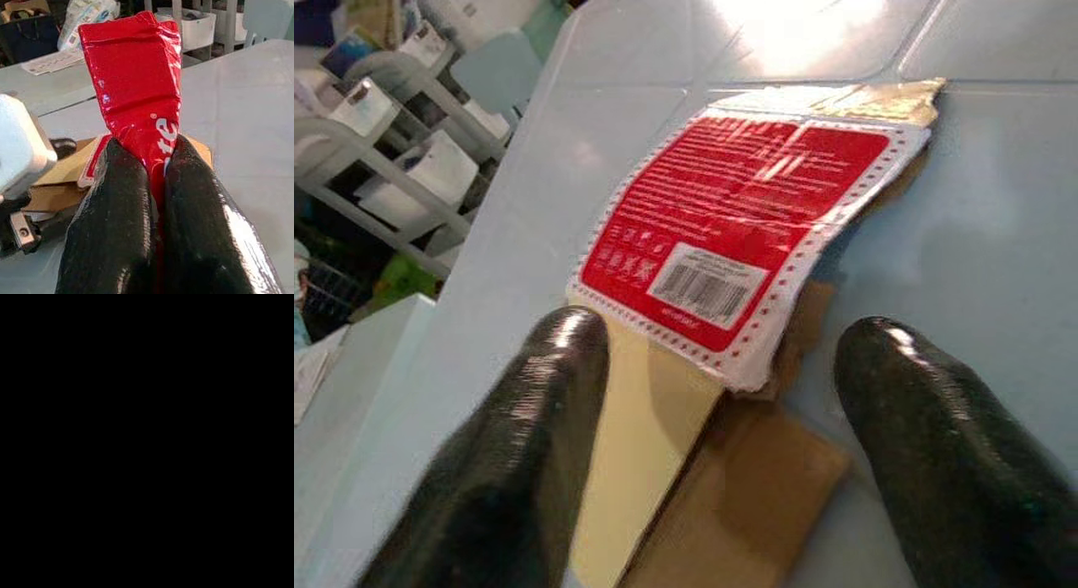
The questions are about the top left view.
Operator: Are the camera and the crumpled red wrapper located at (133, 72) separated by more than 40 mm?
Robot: Yes.
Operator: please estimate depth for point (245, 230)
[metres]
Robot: 0.065 m.
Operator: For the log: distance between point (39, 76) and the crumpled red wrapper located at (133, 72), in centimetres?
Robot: 132.5 cm.
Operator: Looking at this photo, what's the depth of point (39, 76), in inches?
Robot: 51.8 in.
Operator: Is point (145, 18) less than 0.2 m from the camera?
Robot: Yes.
